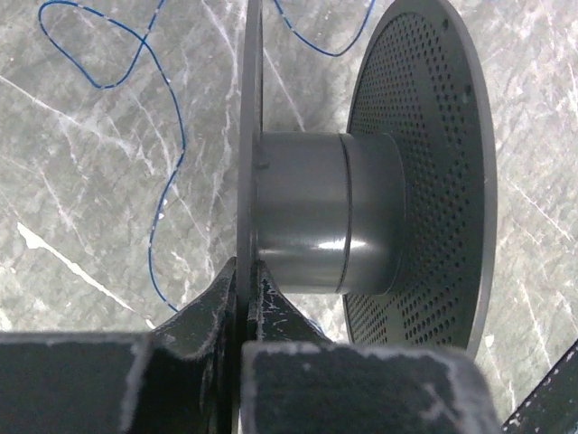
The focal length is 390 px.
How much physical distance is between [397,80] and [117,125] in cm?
19.5

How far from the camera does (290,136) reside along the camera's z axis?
0.571 ft

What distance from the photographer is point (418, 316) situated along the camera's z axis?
0.149m

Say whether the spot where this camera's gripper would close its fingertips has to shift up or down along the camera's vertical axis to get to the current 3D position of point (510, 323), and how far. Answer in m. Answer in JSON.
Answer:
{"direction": "down", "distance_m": 0.078}

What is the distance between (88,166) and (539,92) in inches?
14.49

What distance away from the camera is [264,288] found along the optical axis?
109mm

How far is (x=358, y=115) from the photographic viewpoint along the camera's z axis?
0.218 metres

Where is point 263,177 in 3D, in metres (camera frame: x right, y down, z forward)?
(-0.011, -0.016, 0.161)

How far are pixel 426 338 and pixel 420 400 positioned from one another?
12.1cm

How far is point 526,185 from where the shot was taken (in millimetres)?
349

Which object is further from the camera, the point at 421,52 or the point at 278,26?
the point at 278,26

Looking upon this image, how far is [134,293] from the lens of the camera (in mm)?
287

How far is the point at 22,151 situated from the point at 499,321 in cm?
41.3

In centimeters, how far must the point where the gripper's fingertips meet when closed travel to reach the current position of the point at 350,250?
4.4

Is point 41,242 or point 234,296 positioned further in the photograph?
point 41,242

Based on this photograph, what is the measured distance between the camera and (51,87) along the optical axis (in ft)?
0.847

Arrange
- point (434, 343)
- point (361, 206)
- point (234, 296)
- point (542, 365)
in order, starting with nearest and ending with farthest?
point (234, 296) → point (434, 343) → point (361, 206) → point (542, 365)

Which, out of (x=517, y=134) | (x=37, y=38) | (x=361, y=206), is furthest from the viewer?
(x=517, y=134)

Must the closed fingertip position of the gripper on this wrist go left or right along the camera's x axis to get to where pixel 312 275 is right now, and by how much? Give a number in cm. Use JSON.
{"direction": "right", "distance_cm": 2.5}

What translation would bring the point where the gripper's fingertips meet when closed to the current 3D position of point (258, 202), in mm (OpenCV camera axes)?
(2, -24, 11)

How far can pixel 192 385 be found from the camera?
4.8 cm

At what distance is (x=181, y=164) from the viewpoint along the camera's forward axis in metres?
0.284

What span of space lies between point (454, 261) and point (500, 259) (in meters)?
0.260

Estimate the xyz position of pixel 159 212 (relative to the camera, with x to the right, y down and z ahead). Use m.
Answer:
(-0.096, -0.004, 0.284)

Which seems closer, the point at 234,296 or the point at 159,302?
the point at 234,296

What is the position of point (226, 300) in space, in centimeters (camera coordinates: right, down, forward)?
(-1.6, 2.1, 9.9)

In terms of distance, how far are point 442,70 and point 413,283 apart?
7.9 cm
